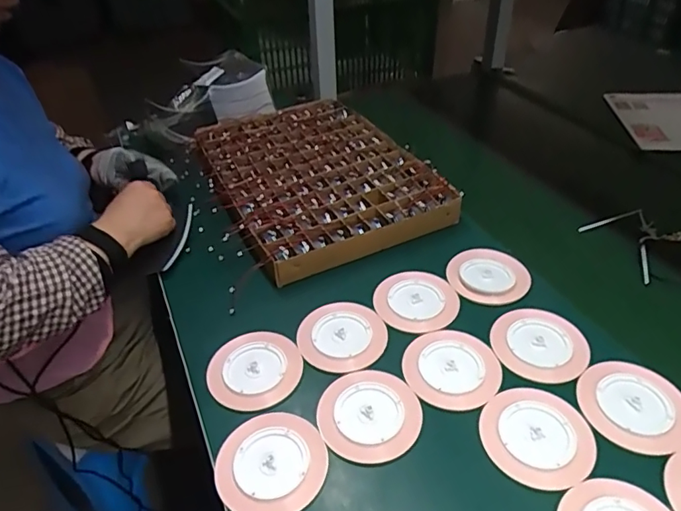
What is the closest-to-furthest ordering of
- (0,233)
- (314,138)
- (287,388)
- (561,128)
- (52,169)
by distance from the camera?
1. (287,388)
2. (0,233)
3. (52,169)
4. (314,138)
5. (561,128)

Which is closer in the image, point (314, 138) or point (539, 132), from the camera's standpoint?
point (314, 138)

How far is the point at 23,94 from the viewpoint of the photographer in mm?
745

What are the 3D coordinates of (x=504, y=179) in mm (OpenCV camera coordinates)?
(455, -212, 1406)

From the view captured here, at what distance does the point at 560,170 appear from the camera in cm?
138.2

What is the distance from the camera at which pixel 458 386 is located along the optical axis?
1.711ft

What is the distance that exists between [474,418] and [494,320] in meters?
0.14

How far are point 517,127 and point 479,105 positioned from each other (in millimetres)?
127

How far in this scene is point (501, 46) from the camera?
1.21 meters

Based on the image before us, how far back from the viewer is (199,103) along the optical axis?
0.94 meters

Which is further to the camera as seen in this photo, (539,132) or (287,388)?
(539,132)

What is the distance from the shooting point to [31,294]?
1.764 feet

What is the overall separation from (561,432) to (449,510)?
13.5 centimetres

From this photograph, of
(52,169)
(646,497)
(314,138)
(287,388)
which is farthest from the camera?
(314,138)

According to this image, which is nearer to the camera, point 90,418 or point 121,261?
point 121,261

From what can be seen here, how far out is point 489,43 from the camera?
1.21 metres

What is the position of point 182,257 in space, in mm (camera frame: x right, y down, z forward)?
(-219, 3, 706)

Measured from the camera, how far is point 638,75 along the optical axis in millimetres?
1270

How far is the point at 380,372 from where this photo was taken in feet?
1.76

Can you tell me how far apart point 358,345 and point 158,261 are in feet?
0.99

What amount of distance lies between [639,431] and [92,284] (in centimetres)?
58.8

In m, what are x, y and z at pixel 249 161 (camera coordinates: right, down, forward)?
(-0.151, -0.157, 0.843)

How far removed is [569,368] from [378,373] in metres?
0.20
